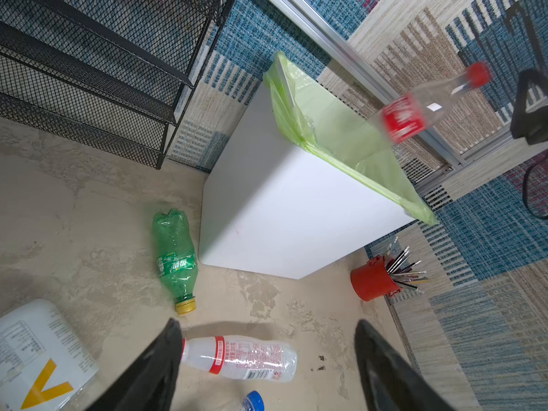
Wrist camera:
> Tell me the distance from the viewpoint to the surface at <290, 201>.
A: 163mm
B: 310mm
B
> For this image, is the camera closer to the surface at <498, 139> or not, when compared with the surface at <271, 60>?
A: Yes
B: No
B
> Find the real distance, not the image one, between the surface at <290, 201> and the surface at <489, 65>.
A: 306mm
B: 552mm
B
